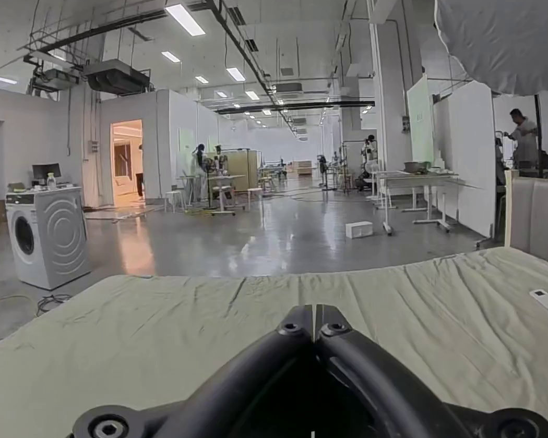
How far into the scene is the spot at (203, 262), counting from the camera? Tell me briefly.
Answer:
3.14 m.
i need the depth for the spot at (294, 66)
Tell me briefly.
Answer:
Depth: 7.87 m.
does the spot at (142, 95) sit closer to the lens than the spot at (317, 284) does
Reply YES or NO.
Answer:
NO
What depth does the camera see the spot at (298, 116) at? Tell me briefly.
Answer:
About 7.63 m.
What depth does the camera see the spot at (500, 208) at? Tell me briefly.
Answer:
Maybe 2.50 m.
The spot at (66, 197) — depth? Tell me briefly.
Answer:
Maybe 2.28 m.
